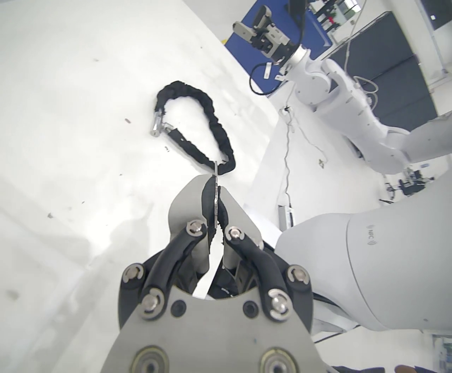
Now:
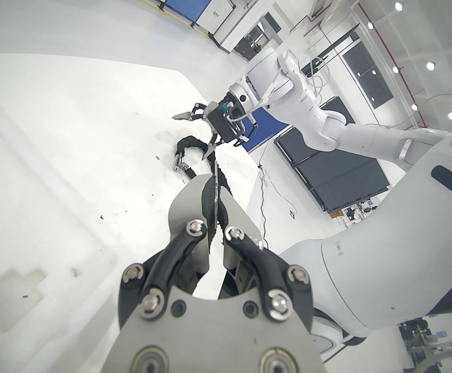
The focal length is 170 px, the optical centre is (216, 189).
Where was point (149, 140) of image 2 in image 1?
[115, 97]
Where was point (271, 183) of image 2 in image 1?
[299, 128]
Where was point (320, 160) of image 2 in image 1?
hidden
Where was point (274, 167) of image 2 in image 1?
[304, 108]
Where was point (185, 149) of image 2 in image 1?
[169, 102]
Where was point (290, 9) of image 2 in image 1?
out of view
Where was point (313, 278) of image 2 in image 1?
[329, 266]
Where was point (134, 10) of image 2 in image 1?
out of view
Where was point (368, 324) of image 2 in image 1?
[389, 325]
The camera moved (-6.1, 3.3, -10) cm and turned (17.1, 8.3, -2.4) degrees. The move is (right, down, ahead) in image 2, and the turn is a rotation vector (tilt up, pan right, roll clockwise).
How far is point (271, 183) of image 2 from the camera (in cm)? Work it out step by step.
Match in image 1: (299, 128)
Lens distortion: small
Without the rotation = (299, 128) rotated by (-17.1, -8.3, 2.4) degrees = (268, 186)
Shift in x = 268 - 271 = -3 px, too small to triangulate
Estimated depth ≈ 280.3 cm
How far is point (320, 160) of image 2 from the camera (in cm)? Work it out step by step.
Match in image 1: hidden, so can't triangulate
Estimated depth ≈ 397.6 cm
